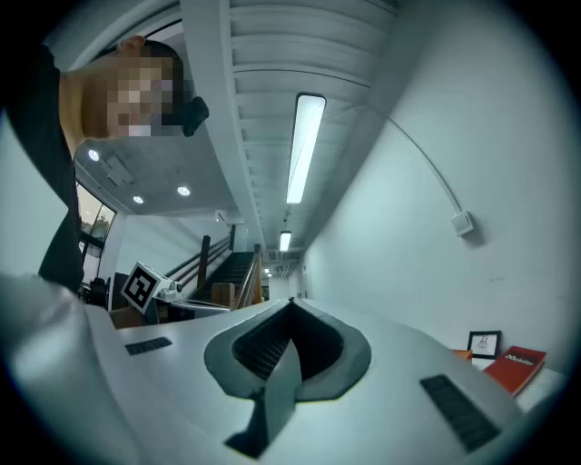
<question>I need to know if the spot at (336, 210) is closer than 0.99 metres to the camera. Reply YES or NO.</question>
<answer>NO</answer>
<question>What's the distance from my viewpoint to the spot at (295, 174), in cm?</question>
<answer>The spot at (295, 174) sits about 127.1 centimetres away.</answer>
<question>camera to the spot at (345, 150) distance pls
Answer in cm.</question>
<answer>136.4 centimetres or so.</answer>
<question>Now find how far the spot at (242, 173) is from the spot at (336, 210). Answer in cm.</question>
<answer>It's about 124.2 centimetres.</answer>
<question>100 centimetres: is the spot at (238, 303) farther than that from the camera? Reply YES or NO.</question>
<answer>YES</answer>
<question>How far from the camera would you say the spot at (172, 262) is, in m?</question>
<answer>Its depth is about 2.106 metres.</answer>
